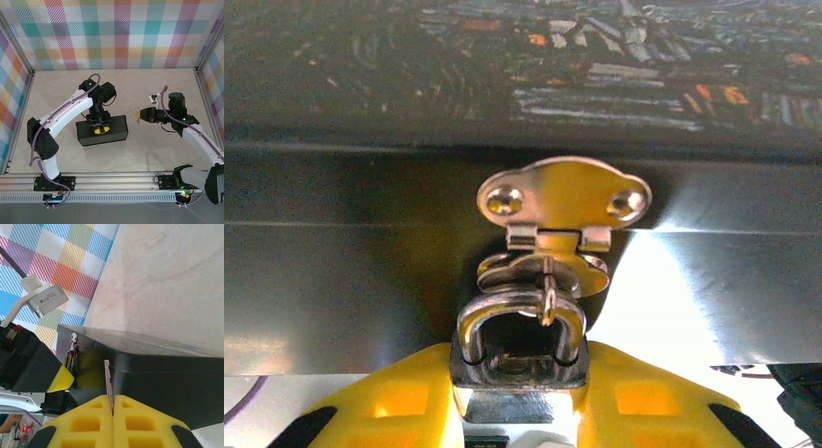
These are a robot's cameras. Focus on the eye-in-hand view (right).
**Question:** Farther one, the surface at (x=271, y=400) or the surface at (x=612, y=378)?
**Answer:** It's the surface at (x=271, y=400).

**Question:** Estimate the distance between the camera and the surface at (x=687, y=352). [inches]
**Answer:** Roughly 4.2 in from the viewpoint.

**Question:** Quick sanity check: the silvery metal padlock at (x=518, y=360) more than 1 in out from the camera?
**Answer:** yes

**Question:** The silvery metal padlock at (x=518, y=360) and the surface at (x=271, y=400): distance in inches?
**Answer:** That's roughly 18.8 in.

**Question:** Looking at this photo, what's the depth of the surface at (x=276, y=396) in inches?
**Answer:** Around 16.8 in.

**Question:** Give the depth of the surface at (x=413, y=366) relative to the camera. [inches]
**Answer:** About 3.0 in from the camera.

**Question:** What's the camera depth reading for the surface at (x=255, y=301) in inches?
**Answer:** I'd say 3.0 in.

